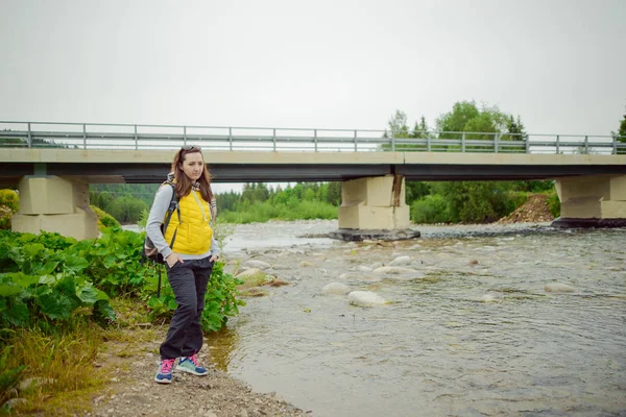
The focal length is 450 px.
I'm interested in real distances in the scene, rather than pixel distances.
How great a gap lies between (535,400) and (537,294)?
4476 millimetres

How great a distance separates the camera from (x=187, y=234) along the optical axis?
3.42 metres

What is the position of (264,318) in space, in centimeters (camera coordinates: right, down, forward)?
(-64, 146, 596)

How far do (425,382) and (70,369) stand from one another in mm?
2668

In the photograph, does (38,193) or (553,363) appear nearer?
(553,363)

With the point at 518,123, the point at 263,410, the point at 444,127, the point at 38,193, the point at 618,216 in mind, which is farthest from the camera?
the point at 518,123

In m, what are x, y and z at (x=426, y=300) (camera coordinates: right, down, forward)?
(1.73, 1.41, 6.88)

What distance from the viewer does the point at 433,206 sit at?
4481cm

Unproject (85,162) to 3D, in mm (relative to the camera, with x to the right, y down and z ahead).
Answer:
(-9098, -1853, 17922)

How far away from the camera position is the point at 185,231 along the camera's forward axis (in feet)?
11.2

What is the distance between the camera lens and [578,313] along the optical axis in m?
5.77

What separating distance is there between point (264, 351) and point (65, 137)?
16.9 m

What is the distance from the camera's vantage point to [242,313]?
623 centimetres

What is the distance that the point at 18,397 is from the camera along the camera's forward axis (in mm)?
2697

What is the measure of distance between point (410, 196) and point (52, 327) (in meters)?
51.3

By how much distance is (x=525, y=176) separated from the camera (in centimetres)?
2873

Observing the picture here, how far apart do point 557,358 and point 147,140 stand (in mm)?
18051

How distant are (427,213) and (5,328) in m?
43.9

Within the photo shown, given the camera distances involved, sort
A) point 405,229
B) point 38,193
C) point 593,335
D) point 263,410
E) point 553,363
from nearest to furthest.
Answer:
point 263,410, point 553,363, point 593,335, point 38,193, point 405,229

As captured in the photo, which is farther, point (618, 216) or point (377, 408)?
point (618, 216)

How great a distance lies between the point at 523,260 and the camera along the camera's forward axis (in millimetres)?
12086

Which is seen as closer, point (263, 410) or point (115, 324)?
point (263, 410)

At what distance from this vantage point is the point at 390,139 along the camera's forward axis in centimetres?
2184
